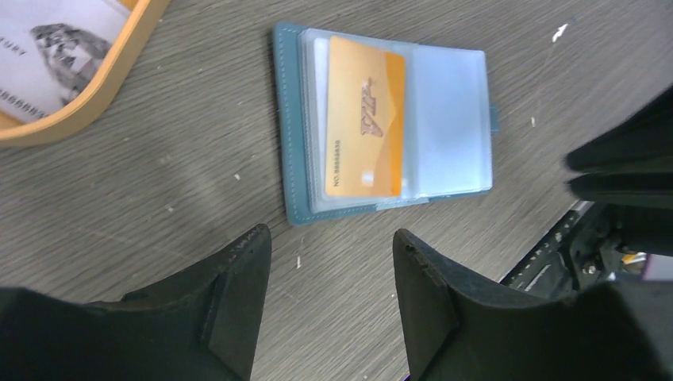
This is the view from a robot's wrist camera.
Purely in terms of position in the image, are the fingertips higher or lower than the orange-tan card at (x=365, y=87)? Lower.
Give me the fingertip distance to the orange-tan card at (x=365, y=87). 3.6 in.
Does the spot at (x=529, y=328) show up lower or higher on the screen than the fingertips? Lower.
